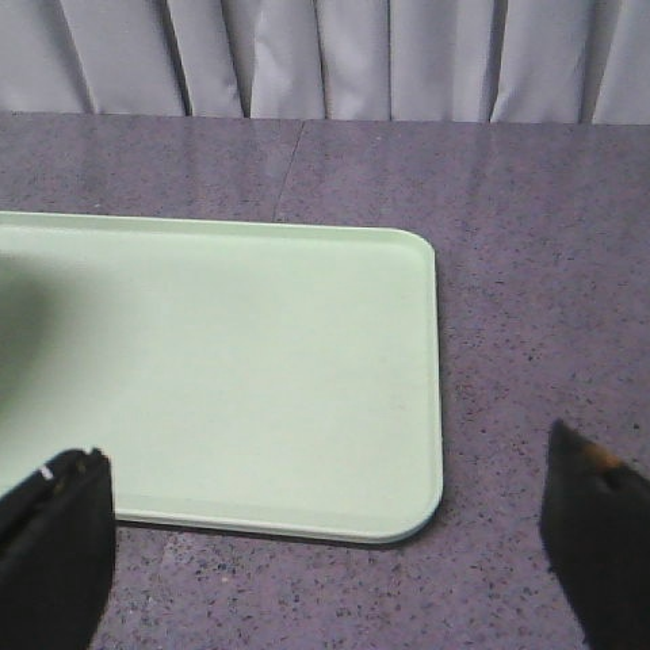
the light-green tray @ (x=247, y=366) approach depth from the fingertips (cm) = 27.1
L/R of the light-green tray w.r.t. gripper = left
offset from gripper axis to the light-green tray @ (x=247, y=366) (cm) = left by 4.3; down by 10.4
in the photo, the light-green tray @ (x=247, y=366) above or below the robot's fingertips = above
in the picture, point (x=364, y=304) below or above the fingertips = above
